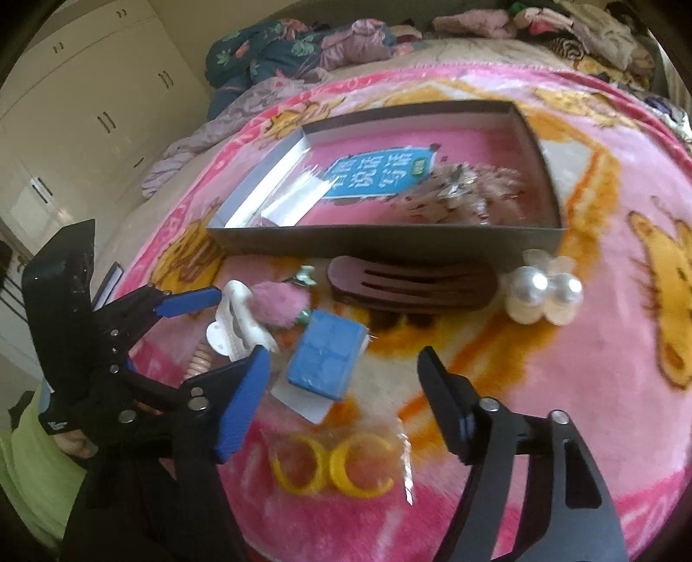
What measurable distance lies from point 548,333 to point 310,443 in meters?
0.15

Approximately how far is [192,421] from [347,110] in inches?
19.94

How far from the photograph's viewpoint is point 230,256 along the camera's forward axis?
269mm

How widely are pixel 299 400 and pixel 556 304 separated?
0.15 metres

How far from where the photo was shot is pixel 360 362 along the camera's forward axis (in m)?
0.16

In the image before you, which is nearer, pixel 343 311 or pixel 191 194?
pixel 343 311

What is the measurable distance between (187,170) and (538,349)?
1026 mm

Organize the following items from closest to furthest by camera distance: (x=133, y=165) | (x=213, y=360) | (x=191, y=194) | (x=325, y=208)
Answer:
1. (x=213, y=360)
2. (x=325, y=208)
3. (x=191, y=194)
4. (x=133, y=165)

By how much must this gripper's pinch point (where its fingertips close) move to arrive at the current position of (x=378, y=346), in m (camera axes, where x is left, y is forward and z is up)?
(-0.020, 0.030, -0.002)

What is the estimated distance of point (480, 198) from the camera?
0.489ft

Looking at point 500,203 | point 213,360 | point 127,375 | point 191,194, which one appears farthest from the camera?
point 191,194

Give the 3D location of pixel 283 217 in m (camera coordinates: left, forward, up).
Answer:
(0.056, 0.243, 0.063)

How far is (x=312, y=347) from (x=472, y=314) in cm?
9.6

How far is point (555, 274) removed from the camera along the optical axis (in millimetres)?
105

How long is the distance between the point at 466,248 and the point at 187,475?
6.29 inches

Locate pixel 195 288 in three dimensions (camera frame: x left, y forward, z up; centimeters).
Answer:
(16.2, 26.0, -0.4)

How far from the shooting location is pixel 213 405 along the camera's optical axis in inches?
2.84

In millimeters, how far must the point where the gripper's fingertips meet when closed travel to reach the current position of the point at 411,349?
45

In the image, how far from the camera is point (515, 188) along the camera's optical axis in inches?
5.96

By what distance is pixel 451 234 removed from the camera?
13.5 centimetres

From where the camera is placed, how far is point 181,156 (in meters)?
0.86

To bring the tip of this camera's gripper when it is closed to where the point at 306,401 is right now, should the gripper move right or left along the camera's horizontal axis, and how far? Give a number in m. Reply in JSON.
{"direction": "left", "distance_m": 0.023}

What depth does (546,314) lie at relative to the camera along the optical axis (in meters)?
0.11

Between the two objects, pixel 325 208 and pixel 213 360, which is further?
pixel 325 208

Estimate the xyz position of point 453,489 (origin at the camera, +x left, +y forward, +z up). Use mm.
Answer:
(-55, 95, -103)

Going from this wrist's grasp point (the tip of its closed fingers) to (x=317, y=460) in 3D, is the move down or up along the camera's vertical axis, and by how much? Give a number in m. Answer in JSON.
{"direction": "down", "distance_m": 0.062}

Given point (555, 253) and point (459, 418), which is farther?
point (555, 253)
